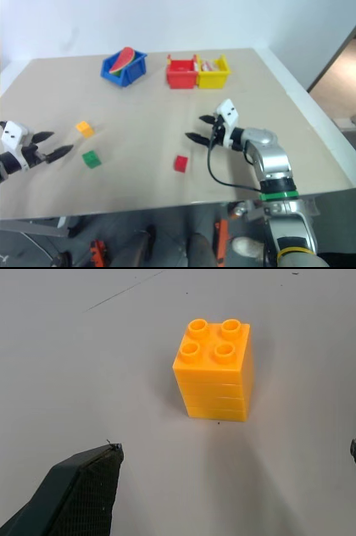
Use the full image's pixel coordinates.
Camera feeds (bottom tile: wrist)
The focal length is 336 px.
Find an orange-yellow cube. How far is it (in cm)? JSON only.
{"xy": [214, 368], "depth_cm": 14.4}
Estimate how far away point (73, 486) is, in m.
0.069
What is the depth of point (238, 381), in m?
0.146
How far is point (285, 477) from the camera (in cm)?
14.8
